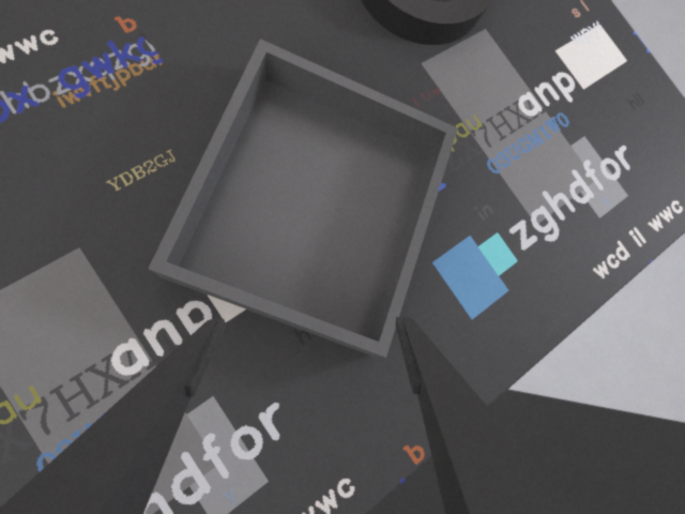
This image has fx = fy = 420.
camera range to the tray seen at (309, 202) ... 11.4 inches
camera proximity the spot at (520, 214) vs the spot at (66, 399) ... the spot at (66, 399)
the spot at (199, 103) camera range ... 11.5 inches
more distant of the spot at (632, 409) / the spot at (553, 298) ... the spot at (632, 409)
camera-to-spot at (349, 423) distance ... 10.6 inches
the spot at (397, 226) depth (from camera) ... 11.8 inches
